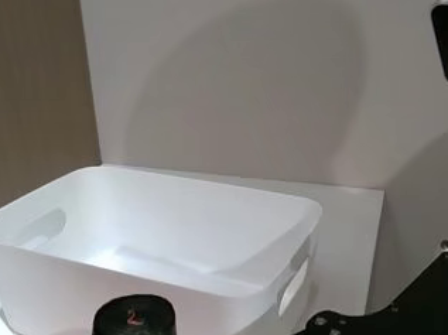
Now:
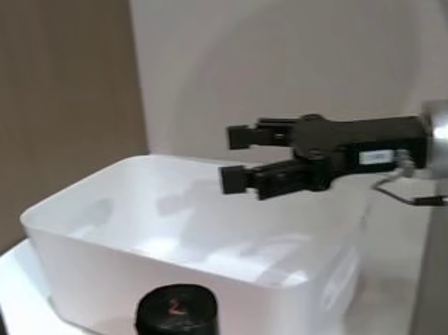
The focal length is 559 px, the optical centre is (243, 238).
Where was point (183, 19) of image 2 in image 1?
[135, 29]
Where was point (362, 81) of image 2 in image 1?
[313, 93]
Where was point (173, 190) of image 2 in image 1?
[126, 200]
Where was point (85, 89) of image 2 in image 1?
[36, 98]
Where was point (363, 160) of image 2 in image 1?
moved
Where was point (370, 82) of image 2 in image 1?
[321, 95]
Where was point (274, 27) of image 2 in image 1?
[227, 39]
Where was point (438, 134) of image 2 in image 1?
moved
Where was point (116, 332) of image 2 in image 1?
out of view
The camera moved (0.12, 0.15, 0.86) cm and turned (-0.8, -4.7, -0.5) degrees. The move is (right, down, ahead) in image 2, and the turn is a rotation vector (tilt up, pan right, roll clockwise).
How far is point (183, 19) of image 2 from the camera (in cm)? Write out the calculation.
Same point in image 1: (135, 29)
Lens distortion: small
Without the rotation = (135, 29) rotated by (0.8, 4.7, 0.5) degrees = (183, 22)
Parallax in y = 22 - 19 = 3 px, too small to triangulate
Estimated depth ≈ 86.6 cm
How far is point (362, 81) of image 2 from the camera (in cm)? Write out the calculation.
Same point in image 1: (313, 93)
Lens distortion: small
Without the rotation = (313, 93) rotated by (0.8, 4.7, 0.5) degrees = (362, 83)
Parallax in y = 83 - 81 = 2 px, too small to triangulate
Estimated depth ≈ 81.8 cm
